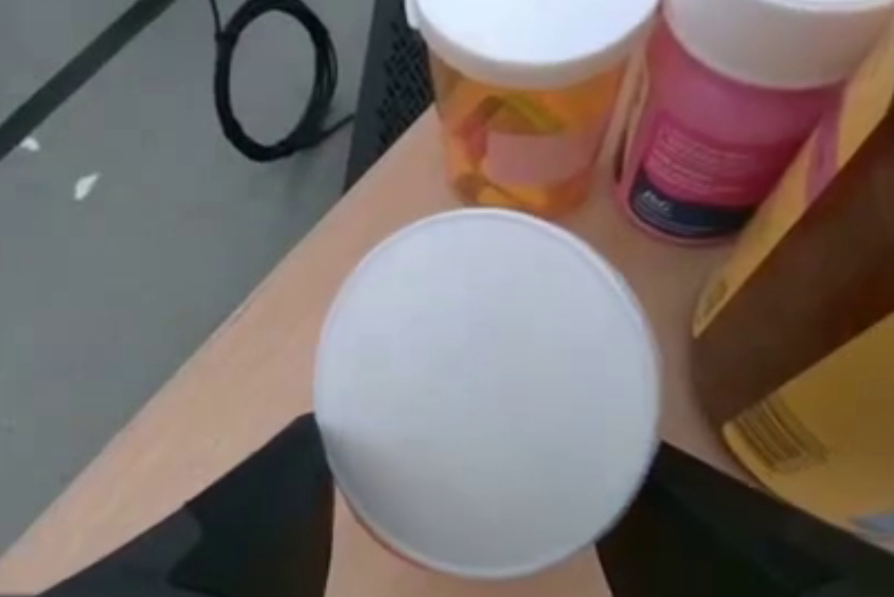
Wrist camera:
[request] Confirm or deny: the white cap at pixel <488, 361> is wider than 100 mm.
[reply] no
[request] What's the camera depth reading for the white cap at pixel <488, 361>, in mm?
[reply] 89 mm
